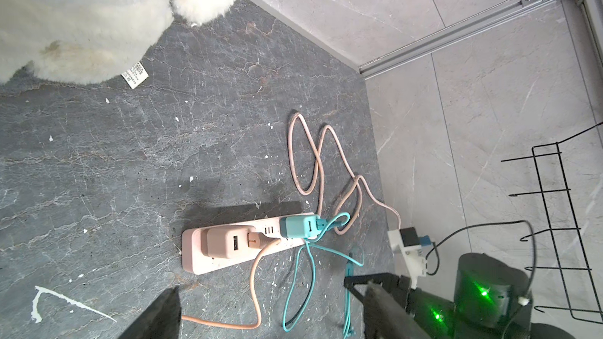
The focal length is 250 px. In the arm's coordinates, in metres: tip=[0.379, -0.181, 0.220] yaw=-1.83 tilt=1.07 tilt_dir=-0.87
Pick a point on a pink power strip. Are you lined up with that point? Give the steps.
Pink power strip: at (198, 263)
Spot straight below the gripper: (109, 274)
Gap right in the image ≈ 0.073 m
Gap up in the image ≈ 0.008 m
Image right, in the arm's axes = (cos(yaw), sin(yaw)) = (cos(-1.83), sin(-1.83)) = (-0.256, -0.967)
Image up, in the arm's axes = (-sin(yaw), cos(yaw)) = (0.967, -0.256)
Move = gap right × image right + gap up × image up = 0.073 × (-0.256, -0.967) + 0.008 × (0.967, -0.256) = (-0.011, -0.073) m
Goal = tip + move = (0.379, -0.181) + (-0.011, -0.073) = (0.368, -0.254) m
Distance to move = √((-0.011)² + (-0.073)²) = 0.074 m
Lined up (within 0.02 m)? 0.074 ≥ 0.02, so no
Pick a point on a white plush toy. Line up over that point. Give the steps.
White plush toy: at (110, 15)
Spot straight below the gripper: (109, 274)
Gap right in the image ≈ -0.058 m
Gap up in the image ≈ 0.160 m
Image right, in the arm's axes = (cos(yaw), sin(yaw)) = (cos(-1.83), sin(-1.83)) = (-0.256, -0.967)
Image up, in the arm's axes = (-sin(yaw), cos(yaw)) = (0.967, -0.256)
Move = gap right × image right + gap up × image up = -0.058 × (-0.256, -0.967) + 0.160 × (0.967, -0.256) = (0.170, 0.015) m
Goal = tip + move = (0.379, -0.181) + (0.170, 0.015) = (0.549, -0.166) m
Distance to move = √(0.170² + 0.015²) = 0.171 m
Lined up to begin with (within 0.02 m)? 0.171 ≥ 0.02, so no
